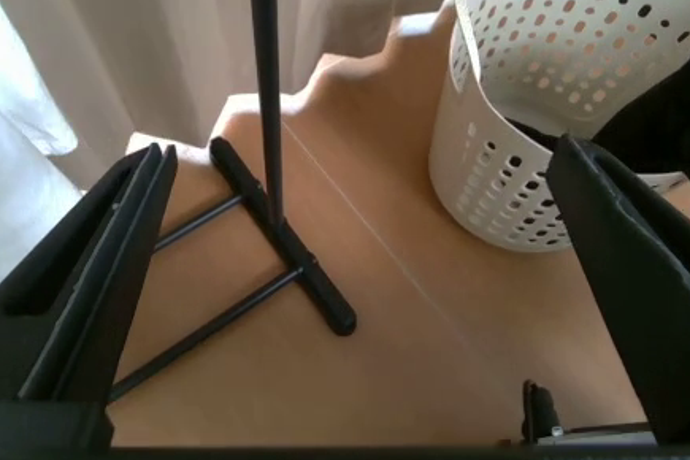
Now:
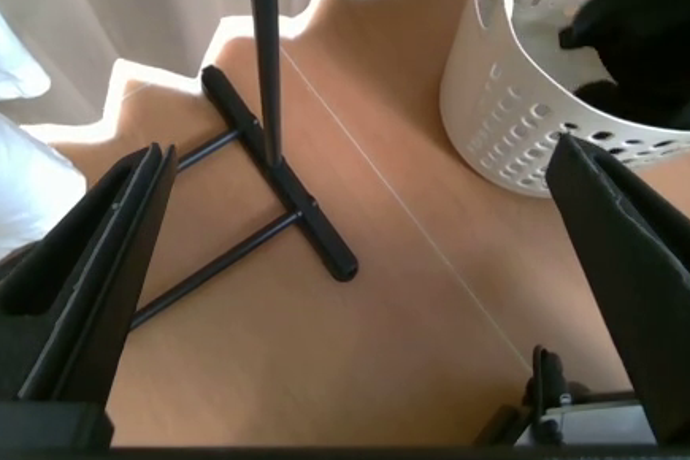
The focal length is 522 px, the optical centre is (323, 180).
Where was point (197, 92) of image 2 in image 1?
[205, 161]
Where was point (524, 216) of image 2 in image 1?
[515, 272]
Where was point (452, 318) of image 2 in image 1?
[450, 371]
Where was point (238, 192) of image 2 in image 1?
[242, 252]
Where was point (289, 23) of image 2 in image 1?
[290, 98]
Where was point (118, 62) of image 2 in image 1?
[134, 135]
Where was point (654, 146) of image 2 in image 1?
hidden
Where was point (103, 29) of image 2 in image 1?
[123, 104]
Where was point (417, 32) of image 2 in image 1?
[407, 107]
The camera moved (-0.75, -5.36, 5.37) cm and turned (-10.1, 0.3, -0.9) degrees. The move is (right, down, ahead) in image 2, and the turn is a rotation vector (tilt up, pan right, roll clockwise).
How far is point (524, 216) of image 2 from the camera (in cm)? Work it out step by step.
Match in image 1: (515, 272)
Lens distortion: small
Corrected for the turn = (515, 272) rotated by (10.1, -0.3, 0.9) degrees = (508, 182)
Parallax in y = 182 - 216 = -34 px
Pixels from centre = 182 - 180 = 2 px
Depth = (focal length * move down - pixels from centre * move ahead) / parallax = (522 * (-5.36) - 2 * 5.37) / (-34) = (-2797.92 - 10.74) / (-34) = -2808.66 / (-34) = 82.6 cm
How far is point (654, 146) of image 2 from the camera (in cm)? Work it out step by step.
Match in image 1: hidden, so can't triangulate
Depth by eye: about 55.9 cm
